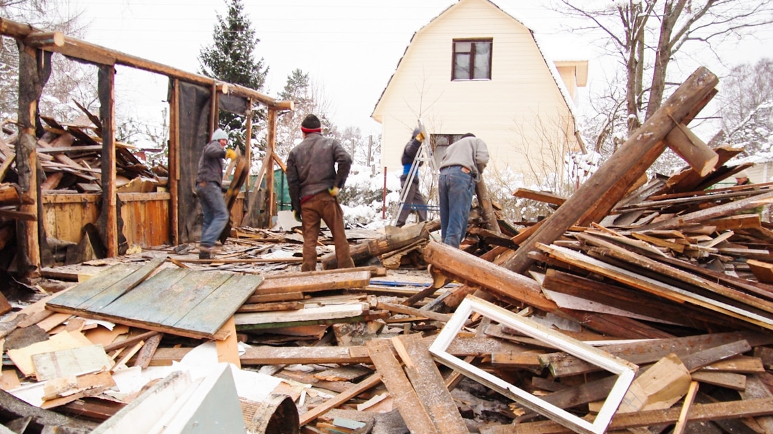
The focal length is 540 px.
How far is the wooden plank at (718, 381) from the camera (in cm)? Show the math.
Endpoints: (691, 374), (746, 383)
Actual size ~ 32.4 cm
Size in the image = sqrt((746 - 691)**2 + (383 - 374)**2) = 56 px
Depth = focal length * actual size / size in the image = 540 * 32.4 / 56 = 312.4 cm
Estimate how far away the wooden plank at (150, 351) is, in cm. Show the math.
Endpoints: (158, 333), (141, 369)
Actual size ~ 30.6 cm
Size in the image = sqrt((158 - 141)**2 + (369 - 333)**2) = 40 px
Depth = focal length * actual size / size in the image = 540 * 30.6 / 40 = 413.1 cm
